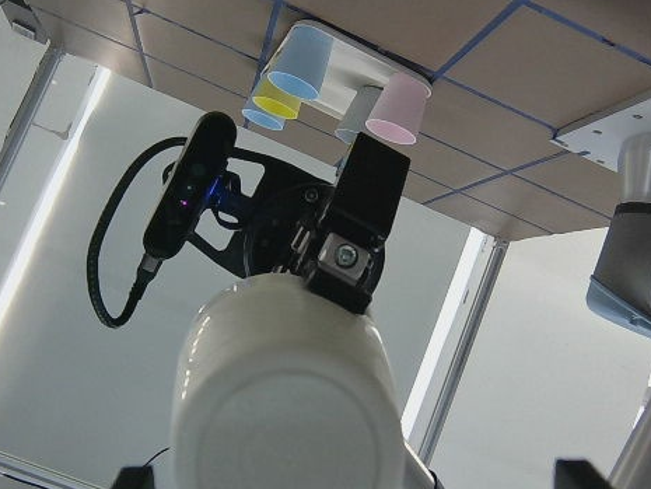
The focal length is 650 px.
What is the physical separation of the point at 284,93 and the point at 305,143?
1.595ft

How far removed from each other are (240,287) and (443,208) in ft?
4.573

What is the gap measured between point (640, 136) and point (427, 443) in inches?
39.58

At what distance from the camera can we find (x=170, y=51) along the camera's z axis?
1215 mm

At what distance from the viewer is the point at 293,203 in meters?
0.339

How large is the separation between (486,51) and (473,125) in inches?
9.58

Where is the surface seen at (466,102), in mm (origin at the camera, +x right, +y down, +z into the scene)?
(205, -206, 954)

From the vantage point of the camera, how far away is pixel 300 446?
161mm

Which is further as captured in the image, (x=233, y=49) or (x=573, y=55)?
(x=233, y=49)

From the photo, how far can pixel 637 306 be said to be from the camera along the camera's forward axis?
0.775 meters

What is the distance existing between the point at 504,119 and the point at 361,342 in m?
0.846

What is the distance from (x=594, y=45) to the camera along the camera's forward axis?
696mm

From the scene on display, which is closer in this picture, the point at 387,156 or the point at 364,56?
the point at 387,156

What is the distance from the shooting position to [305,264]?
0.253 m

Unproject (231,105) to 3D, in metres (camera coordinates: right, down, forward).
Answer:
(-0.205, -0.303, 1.415)

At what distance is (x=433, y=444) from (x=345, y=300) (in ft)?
4.807

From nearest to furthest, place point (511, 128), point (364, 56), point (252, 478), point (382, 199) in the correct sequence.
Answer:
point (252, 478)
point (382, 199)
point (364, 56)
point (511, 128)

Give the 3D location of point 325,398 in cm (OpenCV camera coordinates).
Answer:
(0.0, 3.8, 16.0)

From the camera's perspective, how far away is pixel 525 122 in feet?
3.094

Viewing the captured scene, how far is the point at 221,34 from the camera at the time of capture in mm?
1045

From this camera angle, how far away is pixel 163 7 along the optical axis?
3.368 feet

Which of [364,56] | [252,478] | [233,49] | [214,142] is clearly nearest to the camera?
[252,478]

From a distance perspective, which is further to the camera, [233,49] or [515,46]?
[233,49]
